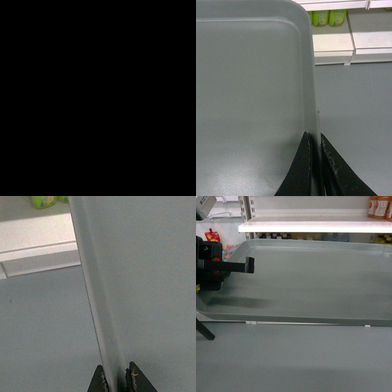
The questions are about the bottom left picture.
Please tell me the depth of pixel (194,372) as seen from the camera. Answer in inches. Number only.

4.1

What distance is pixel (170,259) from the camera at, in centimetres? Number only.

13.0

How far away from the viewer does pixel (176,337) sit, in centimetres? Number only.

11.0

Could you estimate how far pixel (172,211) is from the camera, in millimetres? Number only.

144

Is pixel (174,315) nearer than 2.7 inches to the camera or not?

no

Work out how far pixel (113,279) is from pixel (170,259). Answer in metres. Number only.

0.027

